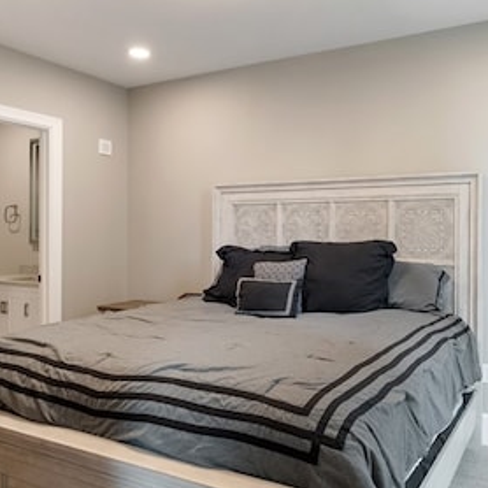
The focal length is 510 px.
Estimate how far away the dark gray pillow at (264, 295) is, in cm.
274.2
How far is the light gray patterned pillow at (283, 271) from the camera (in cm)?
297.6
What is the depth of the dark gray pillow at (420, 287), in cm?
290.8
